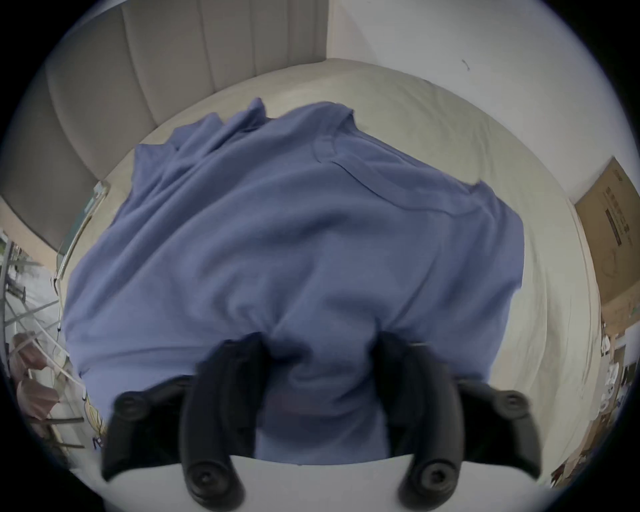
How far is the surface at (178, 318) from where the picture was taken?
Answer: 12.8 centimetres
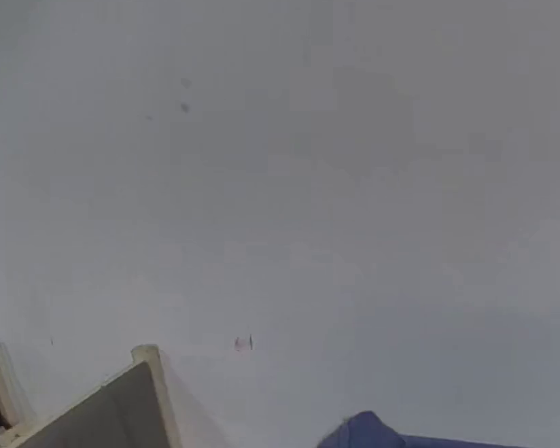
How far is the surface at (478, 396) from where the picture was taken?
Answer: 69.1 centimetres
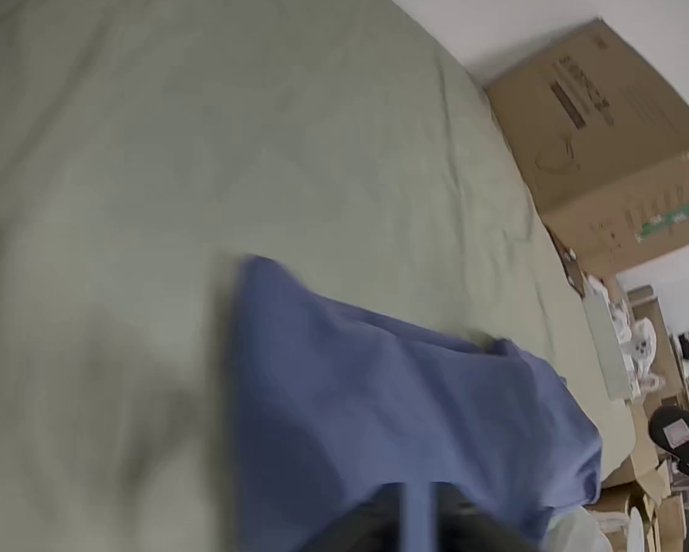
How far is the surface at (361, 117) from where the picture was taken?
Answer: 34.4 centimetres
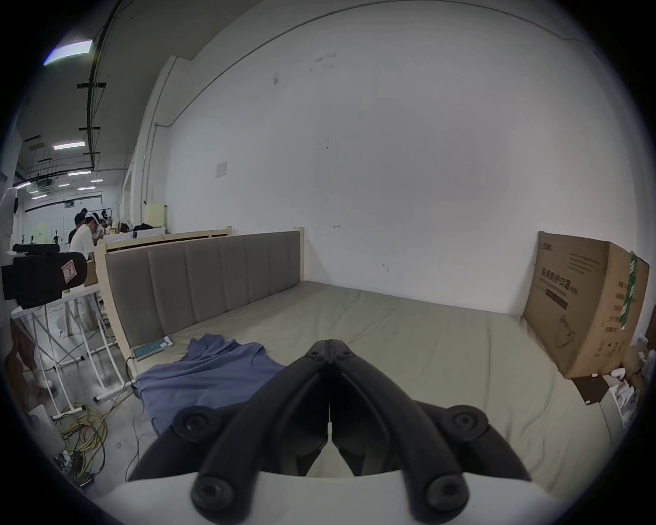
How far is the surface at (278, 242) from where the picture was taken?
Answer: 113.7 centimetres
